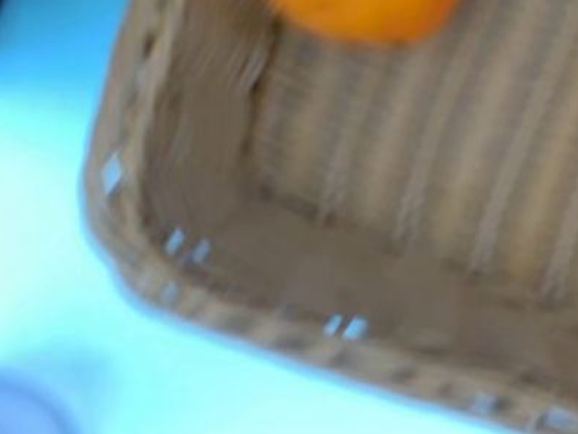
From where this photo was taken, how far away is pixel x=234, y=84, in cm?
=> Estimated at 25.0cm.
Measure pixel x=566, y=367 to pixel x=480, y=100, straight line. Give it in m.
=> Estimated: 0.085m.
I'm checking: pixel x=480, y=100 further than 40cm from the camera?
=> No.
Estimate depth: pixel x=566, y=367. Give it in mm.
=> Its depth is about 240mm.
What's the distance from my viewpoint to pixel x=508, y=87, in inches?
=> 10.8in, roughly.
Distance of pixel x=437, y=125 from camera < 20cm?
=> No.
